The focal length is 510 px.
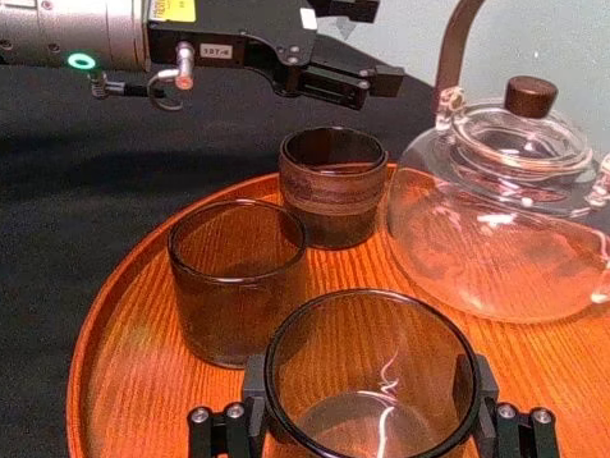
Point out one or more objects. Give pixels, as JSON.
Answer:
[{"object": "glass", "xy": [370, 379]}]

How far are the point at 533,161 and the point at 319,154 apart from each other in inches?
6.14

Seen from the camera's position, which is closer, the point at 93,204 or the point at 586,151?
the point at 586,151

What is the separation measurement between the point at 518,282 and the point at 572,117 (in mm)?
291

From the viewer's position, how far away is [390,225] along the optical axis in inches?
12.00

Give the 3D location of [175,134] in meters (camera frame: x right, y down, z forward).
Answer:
(-0.122, -0.090, 0.489)

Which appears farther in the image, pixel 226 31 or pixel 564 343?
pixel 226 31

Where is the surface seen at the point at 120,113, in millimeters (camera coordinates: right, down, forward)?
(-187, -119, 530)

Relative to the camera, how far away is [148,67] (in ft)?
1.01

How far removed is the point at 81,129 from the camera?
495 millimetres

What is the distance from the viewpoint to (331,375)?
7.71 inches

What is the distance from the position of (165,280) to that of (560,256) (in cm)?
22.2

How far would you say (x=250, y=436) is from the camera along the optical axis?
152 mm

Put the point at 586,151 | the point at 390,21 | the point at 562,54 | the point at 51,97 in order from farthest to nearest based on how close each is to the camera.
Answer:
1. the point at 390,21
2. the point at 51,97
3. the point at 562,54
4. the point at 586,151

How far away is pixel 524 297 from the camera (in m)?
0.26

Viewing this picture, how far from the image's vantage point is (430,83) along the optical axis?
633mm

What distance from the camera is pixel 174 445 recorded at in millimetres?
220

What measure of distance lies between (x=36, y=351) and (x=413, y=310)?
199 millimetres
